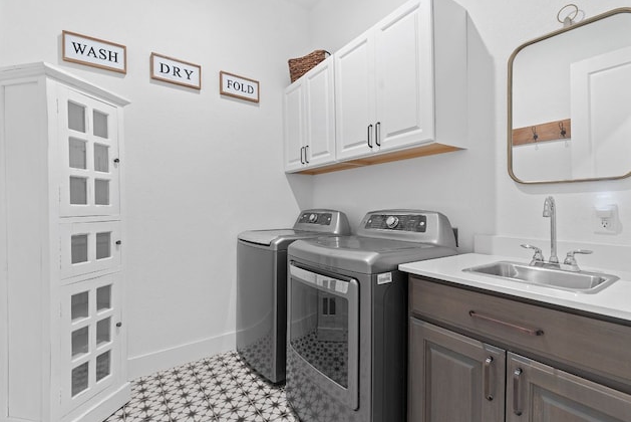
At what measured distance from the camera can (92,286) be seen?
169 cm

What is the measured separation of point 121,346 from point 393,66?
7.15ft

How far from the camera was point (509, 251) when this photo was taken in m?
1.62

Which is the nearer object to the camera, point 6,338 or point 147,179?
point 6,338

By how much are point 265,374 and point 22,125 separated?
183 centimetres

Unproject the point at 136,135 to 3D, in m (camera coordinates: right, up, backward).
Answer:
(-1.17, 0.50, -2.18)

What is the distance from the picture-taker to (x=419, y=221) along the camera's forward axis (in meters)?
1.87

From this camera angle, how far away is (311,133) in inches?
98.9

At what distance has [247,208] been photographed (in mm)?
2659

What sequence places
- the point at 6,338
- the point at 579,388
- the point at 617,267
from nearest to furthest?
the point at 579,388
the point at 617,267
the point at 6,338

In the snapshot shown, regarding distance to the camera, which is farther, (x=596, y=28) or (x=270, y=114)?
(x=270, y=114)

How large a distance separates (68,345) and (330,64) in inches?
86.7

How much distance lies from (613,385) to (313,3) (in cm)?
322

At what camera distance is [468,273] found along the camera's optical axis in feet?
4.00

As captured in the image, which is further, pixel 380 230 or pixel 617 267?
pixel 380 230

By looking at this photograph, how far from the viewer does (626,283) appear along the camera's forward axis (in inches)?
43.5

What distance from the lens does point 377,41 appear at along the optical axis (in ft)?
6.32

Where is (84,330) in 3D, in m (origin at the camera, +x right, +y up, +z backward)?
(-1.16, -0.60, -1.66)

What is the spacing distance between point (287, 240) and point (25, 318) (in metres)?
1.30

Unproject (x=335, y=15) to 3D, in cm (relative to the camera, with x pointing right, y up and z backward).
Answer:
(17, 162, -274)

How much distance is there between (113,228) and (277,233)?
38.7 inches

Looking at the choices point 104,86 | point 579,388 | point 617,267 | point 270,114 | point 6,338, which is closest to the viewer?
point 579,388

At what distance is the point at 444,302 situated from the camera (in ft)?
4.04
